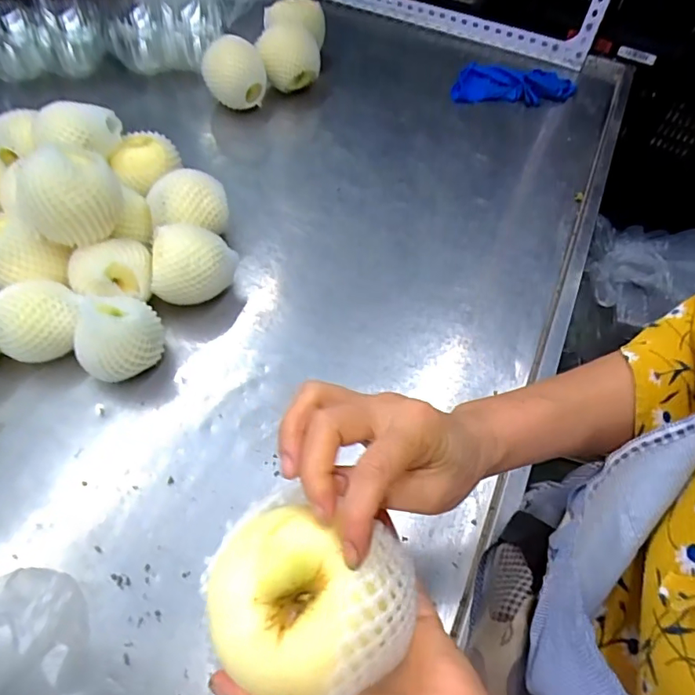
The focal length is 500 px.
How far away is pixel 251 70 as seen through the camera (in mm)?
832

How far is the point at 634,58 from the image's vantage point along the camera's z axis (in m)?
1.057

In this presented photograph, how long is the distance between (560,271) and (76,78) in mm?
868

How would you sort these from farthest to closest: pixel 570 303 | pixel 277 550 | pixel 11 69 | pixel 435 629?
pixel 11 69, pixel 570 303, pixel 435 629, pixel 277 550

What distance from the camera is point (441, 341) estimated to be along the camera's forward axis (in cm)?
60.1

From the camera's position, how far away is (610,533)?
0.760 ft

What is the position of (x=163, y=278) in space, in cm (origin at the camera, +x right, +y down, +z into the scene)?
(-20.4, -7.7, 55.0)

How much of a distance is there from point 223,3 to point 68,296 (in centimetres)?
87.6

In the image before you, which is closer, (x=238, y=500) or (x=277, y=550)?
(x=277, y=550)

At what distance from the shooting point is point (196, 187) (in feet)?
2.002

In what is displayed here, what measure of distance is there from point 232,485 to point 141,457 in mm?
96

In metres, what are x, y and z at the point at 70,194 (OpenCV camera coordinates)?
(-0.279, -0.155, 0.500)

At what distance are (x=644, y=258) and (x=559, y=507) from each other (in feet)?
2.778

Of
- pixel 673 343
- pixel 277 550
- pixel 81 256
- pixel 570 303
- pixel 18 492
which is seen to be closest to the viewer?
pixel 277 550

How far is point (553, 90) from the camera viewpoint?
3.028 ft

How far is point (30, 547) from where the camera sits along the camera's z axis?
43.4cm

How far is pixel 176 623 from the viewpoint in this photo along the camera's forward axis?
1.352 ft

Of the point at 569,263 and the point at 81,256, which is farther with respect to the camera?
the point at 569,263

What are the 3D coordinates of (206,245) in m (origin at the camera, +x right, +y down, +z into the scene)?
(-0.160, -0.115, 0.564)

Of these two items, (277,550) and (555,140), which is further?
(555,140)

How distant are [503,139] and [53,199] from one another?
2.256ft

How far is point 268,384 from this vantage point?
54.4 centimetres

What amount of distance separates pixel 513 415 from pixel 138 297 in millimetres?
432
